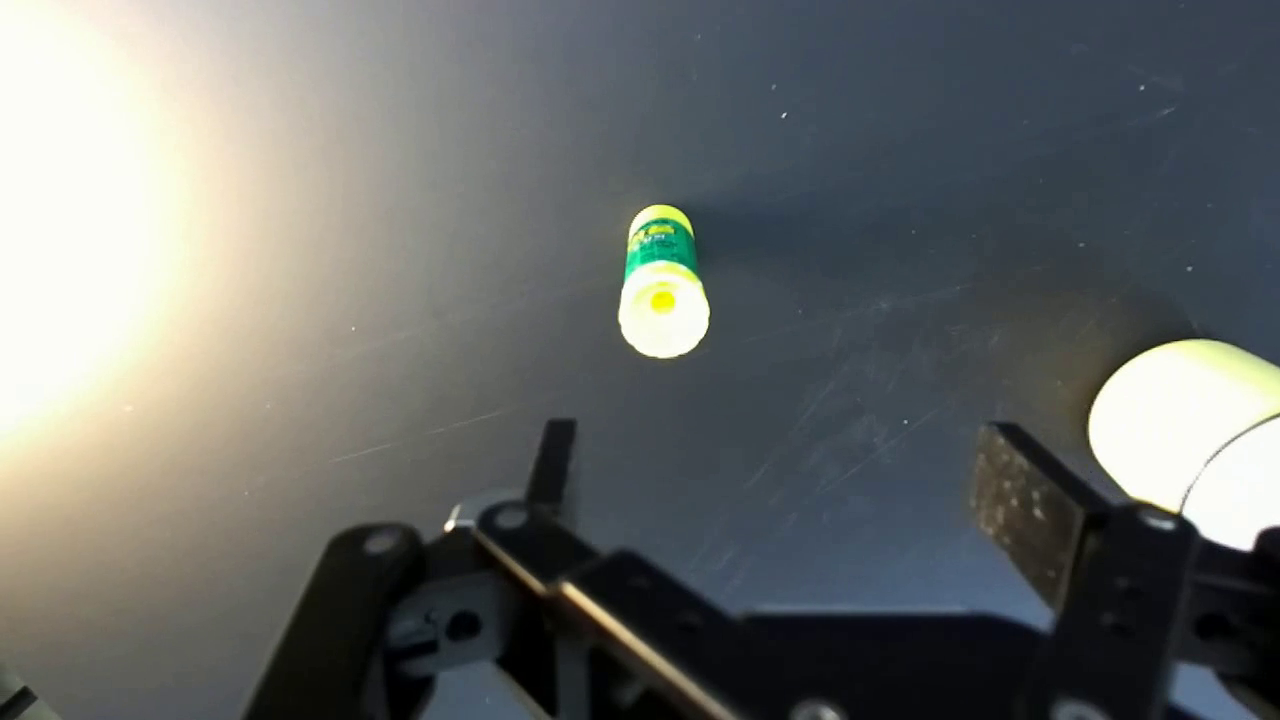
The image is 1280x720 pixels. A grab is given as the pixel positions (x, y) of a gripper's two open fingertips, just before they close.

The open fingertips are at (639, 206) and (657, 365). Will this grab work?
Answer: Yes

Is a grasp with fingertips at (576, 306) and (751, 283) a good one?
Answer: Yes

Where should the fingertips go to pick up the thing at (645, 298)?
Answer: [[596, 290], [728, 286]]

